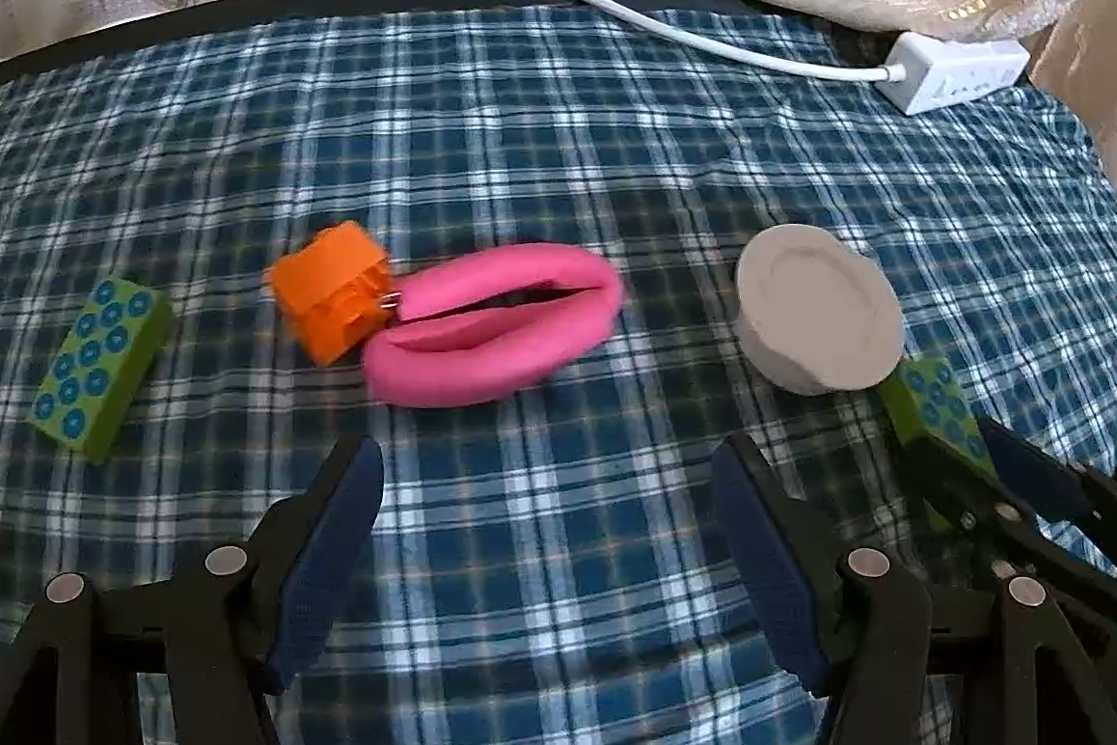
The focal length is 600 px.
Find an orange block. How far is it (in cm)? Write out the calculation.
Location: (335, 306)
Edges: (287, 325), (388, 256)
Span in the image = sqrt((388 - 287)^2 + (325 - 256)^2) = 122 px
Physical span ≈ 3.4 cm
Distance from the camera = focal length * physical span / span in the image = 600 * 3.4 / 122 = 16.7 cm
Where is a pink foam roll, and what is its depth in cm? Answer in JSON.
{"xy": [494, 340], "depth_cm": 16.0}
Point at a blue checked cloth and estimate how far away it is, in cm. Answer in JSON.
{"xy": [541, 170], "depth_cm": 23.2}
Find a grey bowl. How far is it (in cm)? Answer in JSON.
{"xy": [820, 321], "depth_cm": 17.2}
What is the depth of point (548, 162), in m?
0.23
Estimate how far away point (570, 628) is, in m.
0.14
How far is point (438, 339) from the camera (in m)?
0.16
